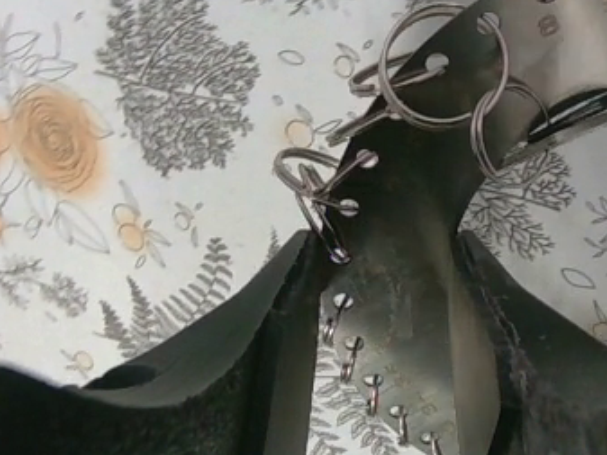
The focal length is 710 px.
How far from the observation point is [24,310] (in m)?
0.30

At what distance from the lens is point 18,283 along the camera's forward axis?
11.58 inches

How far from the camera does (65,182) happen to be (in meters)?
0.26

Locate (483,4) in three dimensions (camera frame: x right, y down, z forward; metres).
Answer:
(0.031, -0.039, 0.118)

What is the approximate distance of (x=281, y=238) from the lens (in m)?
0.23

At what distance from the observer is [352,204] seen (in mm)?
139

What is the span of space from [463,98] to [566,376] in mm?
65

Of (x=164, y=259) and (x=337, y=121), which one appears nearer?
(x=337, y=121)

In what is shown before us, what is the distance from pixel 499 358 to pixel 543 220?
109mm

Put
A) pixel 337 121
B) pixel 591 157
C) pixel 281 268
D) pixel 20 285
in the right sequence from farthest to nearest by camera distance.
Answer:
1. pixel 20 285
2. pixel 337 121
3. pixel 591 157
4. pixel 281 268

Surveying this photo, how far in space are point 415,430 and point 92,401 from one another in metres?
0.14

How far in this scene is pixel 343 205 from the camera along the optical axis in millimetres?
139

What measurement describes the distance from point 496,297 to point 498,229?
3.56 inches

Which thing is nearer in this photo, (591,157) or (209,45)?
(591,157)

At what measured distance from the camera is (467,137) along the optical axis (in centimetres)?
12.7

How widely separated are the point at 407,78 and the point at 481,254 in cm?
3.4

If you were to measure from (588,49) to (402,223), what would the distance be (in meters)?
0.05

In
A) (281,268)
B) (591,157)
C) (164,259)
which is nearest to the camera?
(281,268)

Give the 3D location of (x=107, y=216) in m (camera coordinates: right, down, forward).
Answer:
(-0.068, -0.004, 0.257)

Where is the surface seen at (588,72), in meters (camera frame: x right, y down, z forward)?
(0.051, -0.028, 0.120)

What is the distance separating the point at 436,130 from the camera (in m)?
0.13

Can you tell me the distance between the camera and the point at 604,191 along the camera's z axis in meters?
0.17

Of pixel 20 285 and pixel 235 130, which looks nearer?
pixel 235 130
